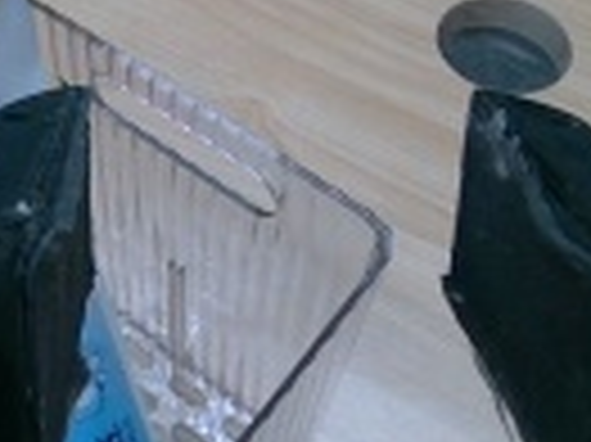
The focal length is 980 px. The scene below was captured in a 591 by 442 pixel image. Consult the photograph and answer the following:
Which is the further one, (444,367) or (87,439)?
(444,367)

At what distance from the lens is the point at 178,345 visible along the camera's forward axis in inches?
11.17

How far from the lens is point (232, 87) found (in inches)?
13.92

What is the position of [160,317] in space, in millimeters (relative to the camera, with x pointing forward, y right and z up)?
(279, -39, -27)

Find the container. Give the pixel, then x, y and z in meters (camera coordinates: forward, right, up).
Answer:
(146, 272), at (0.266, -0.041, -0.014)

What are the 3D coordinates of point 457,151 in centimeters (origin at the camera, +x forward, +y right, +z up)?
(34.4, 5.5, 2.5)

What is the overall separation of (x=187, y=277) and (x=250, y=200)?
0.049 m

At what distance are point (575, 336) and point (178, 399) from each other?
21.7 cm

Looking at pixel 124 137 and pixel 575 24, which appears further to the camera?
pixel 575 24

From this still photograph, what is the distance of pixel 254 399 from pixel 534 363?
0.199 metres

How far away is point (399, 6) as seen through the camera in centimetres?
38.1

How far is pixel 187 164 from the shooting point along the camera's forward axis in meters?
0.220

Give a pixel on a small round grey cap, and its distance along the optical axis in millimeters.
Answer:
[498, 42], 377 millimeters

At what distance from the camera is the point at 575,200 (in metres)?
0.084

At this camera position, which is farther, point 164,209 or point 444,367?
point 444,367

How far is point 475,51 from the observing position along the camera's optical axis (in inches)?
14.73

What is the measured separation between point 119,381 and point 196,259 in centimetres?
4.2

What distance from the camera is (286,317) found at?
0.234 m

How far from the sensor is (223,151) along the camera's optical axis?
207 millimetres
